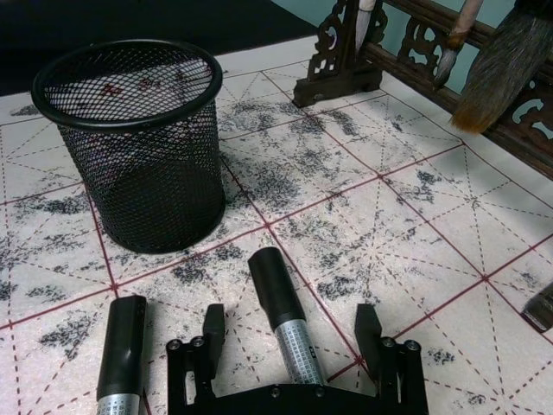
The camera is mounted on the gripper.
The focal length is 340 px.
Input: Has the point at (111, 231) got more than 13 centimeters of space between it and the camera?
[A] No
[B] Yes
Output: [B] Yes
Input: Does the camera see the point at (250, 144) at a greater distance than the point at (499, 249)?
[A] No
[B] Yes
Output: [B] Yes
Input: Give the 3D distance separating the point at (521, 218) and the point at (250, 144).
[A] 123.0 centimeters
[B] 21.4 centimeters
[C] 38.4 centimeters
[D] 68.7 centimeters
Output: [B] 21.4 centimeters
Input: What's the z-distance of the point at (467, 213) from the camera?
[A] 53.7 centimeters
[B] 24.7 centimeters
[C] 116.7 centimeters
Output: [B] 24.7 centimeters
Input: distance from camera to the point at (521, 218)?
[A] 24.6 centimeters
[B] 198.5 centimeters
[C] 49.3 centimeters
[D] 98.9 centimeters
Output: [A] 24.6 centimeters
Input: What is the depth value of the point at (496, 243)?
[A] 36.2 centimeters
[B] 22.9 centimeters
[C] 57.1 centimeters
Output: [B] 22.9 centimeters
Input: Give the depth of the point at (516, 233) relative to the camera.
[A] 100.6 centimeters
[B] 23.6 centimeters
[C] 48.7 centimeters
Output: [B] 23.6 centimeters
